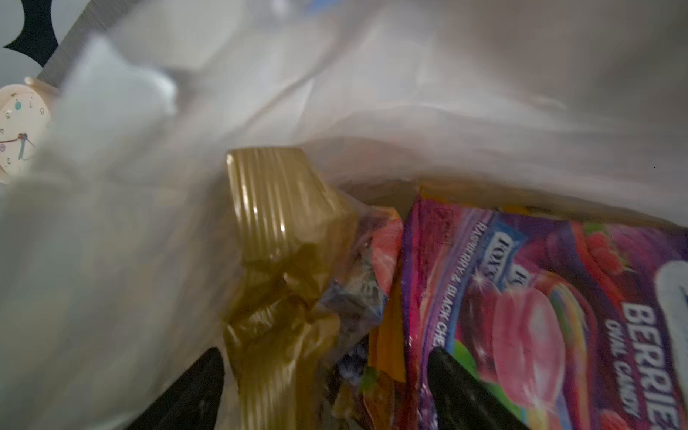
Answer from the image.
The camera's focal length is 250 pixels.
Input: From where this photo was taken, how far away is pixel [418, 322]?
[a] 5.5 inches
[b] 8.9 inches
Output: [a]
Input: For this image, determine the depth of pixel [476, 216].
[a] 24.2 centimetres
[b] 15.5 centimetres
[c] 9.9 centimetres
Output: [b]
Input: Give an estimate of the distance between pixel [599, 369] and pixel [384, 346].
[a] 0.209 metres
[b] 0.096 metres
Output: [b]
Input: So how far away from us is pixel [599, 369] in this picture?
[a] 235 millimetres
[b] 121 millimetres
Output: [b]
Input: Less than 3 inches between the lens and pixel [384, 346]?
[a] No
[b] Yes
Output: [a]
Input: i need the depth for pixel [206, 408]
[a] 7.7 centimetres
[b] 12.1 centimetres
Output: [a]
